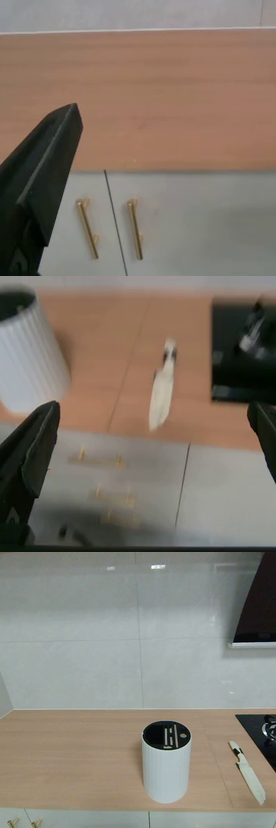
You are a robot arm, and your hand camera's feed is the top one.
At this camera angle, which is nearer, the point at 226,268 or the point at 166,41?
the point at 226,268

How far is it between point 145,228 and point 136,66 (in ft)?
1.158

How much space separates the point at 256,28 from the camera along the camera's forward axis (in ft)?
2.976

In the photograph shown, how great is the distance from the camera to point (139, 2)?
906mm

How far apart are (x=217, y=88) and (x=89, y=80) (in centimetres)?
26.4

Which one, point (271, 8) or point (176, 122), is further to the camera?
point (271, 8)

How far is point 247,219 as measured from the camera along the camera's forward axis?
21.35 inches

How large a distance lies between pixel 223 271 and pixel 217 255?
0.063 meters

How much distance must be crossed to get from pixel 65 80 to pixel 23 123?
0.529 feet

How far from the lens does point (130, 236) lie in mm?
598

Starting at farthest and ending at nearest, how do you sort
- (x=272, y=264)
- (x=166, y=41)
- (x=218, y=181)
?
(x=166, y=41), (x=272, y=264), (x=218, y=181)

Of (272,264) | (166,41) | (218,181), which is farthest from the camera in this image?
(166,41)

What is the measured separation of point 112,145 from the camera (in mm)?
505

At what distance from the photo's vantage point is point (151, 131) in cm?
52.6

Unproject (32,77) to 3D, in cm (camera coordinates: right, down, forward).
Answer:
(-22.5, -12.8, 73.2)

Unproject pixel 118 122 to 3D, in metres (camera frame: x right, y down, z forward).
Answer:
(-0.031, -0.025, 0.557)

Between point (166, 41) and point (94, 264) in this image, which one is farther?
point (166, 41)

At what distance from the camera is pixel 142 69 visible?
72.3 centimetres

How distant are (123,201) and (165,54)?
401 mm

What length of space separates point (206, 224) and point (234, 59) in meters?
0.382

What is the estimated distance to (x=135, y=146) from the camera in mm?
497

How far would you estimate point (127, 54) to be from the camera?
802 mm

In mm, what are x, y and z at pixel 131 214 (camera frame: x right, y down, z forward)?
(-9, 121, 527)
